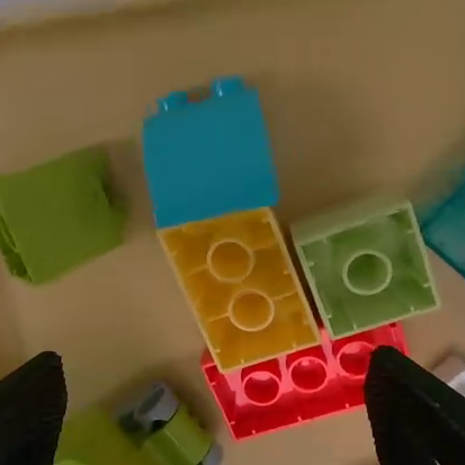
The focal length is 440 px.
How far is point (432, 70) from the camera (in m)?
0.133
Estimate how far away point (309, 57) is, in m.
0.136
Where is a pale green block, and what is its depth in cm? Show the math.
Position in the image: (337, 252)
Opposite edges: (309, 283), (424, 248)
Size in the image = sqrt((424 - 309)^2 + (283 - 248)^2) = 120 px
True size ≈ 3.3 cm
Depth = focal length * true size / size in the image = 440 * 3.3 / 120 = 12.1 cm
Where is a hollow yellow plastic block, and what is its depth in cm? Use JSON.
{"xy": [226, 259], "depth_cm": 13.1}
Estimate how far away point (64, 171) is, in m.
0.134
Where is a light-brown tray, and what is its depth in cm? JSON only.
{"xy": [71, 41], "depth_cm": 14.1}
